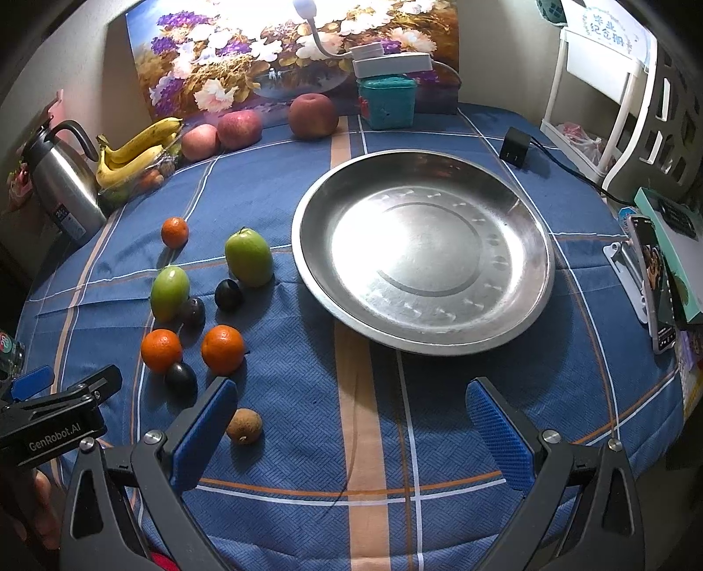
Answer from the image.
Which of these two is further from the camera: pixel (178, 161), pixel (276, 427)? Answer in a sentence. The farther one is pixel (178, 161).
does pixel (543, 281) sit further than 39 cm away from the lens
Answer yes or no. No
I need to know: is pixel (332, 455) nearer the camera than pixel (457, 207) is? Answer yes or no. Yes
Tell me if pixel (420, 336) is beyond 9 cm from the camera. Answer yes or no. Yes
